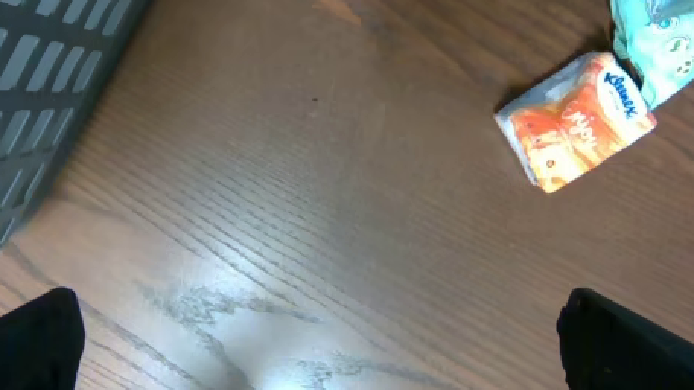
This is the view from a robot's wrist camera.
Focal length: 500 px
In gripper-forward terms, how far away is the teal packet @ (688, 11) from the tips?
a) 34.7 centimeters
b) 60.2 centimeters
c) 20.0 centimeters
c
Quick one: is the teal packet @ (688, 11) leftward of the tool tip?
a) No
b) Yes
a
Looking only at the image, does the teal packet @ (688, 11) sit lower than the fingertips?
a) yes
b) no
b
